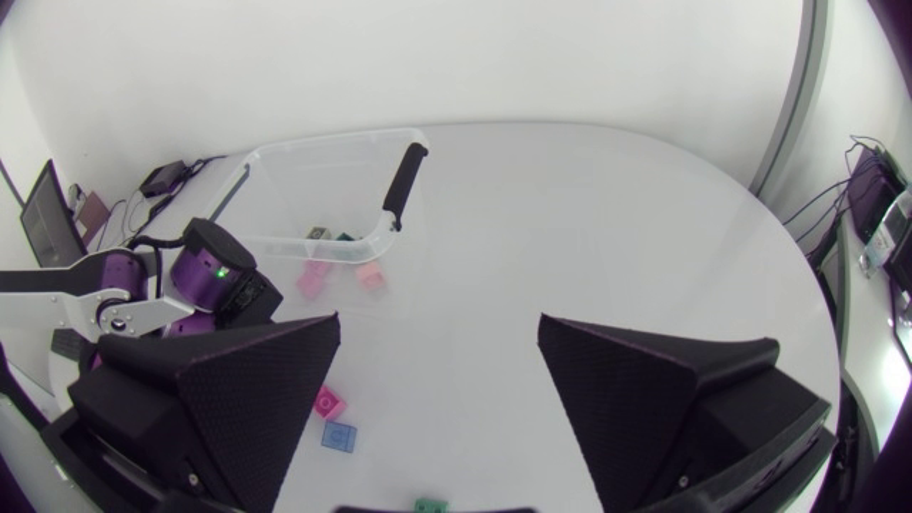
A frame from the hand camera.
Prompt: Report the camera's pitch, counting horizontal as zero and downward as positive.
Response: 52 degrees

